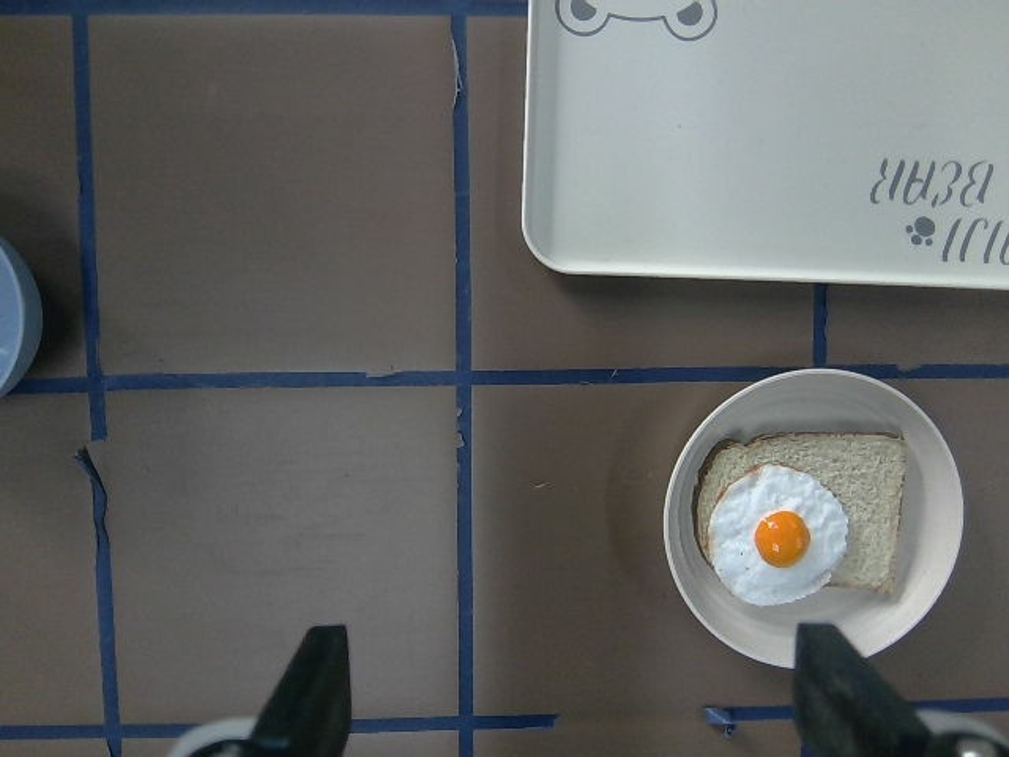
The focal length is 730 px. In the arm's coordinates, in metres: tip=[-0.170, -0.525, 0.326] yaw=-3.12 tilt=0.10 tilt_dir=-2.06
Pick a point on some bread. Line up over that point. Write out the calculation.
Bread: pixel (860, 466)
Where the gripper would land: (508, 452)
Offset right in the image ≈ 0.232 m
Offset up in the image ≈ -0.013 m
Image right, in the arm's axes = (cos(yaw), sin(yaw)) = (cos(-3.12), sin(-3.12)) = (-1.000, -0.022)
Image up, in the arm's axes = (-sin(yaw), cos(yaw)) = (0.022, -1.000)
Move = offset right × image right + offset up × image up = 0.232 × (-1.000, -0.022) + (-0.013) × (0.022, -1.000) = (-0.232, 0.008) m
New position = tip + move = (-0.170, -0.525) + (-0.232, 0.008) = (-0.402, -0.517) m
Length of the move = √((-0.232)² + 0.008²) = 0.232 m
Lined up already (within 0.02 m)? 0.232 ≥ 0.02, so no
